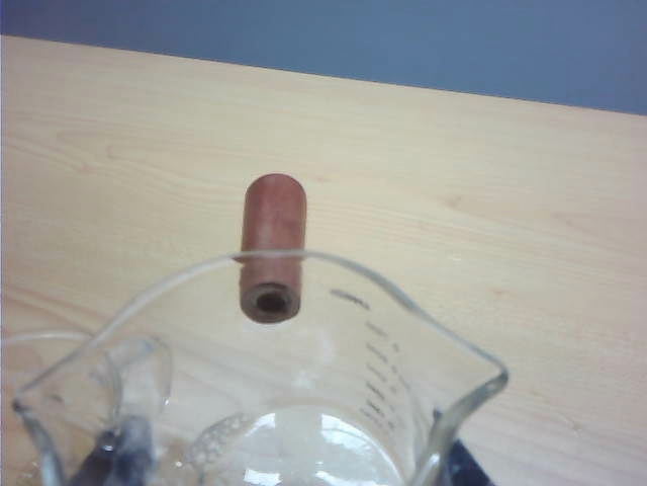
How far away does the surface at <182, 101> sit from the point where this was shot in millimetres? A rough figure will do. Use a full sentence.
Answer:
The z-distance from the camera to the surface at <182, 101> is 424 millimeters.
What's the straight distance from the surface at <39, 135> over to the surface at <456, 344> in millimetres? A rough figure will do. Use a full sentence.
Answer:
The 3D distance between the surface at <39, 135> and the surface at <456, 344> comes to 352 millimeters.
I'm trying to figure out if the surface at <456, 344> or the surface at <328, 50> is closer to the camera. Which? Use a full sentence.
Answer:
From the camera's viewpoint, the closer of the surface at <456, 344> and the surface at <328, 50> is the surface at <456, 344>.
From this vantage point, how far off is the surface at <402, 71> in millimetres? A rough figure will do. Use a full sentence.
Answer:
The camera is separated from the surface at <402, 71> by 466 millimeters.
